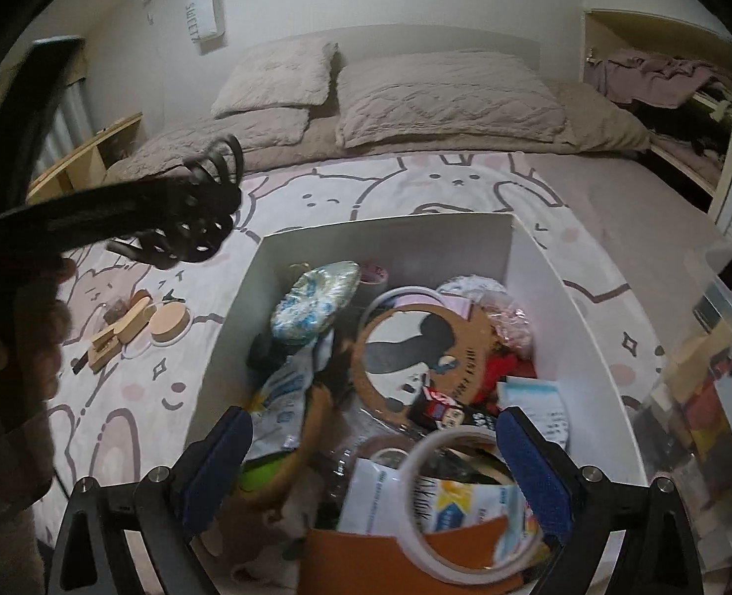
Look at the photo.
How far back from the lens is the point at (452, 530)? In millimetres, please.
108

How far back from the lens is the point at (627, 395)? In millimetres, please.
227

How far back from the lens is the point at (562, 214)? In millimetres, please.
452

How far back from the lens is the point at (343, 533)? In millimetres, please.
107

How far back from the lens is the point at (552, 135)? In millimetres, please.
664

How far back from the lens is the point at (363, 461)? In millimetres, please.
143

